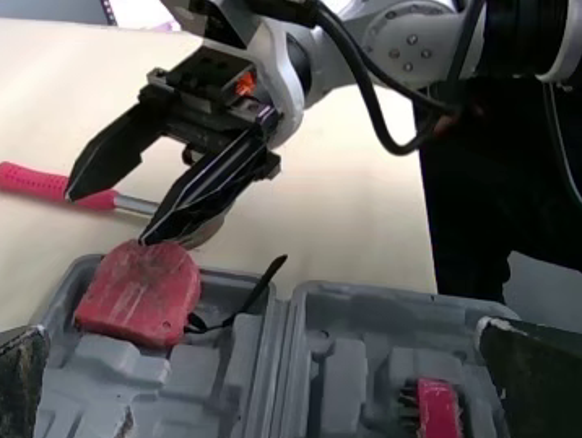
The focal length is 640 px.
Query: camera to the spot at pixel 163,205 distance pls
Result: 0.29 m.
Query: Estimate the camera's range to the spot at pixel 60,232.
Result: 0.41 m.
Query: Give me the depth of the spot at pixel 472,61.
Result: 0.35 m.
